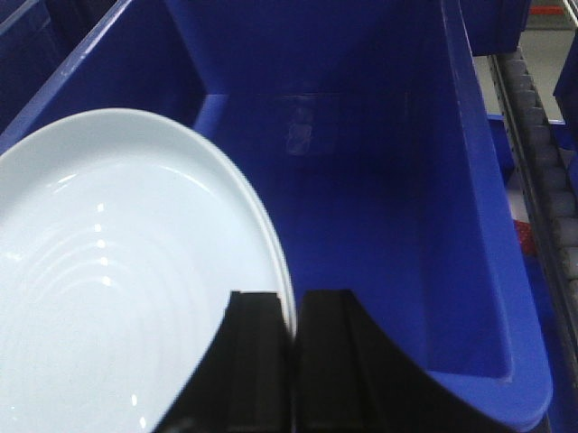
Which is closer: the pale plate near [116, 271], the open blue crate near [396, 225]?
pale plate

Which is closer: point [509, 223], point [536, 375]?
point [536, 375]

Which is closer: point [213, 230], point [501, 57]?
point [213, 230]

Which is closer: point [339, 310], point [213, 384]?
point [213, 384]

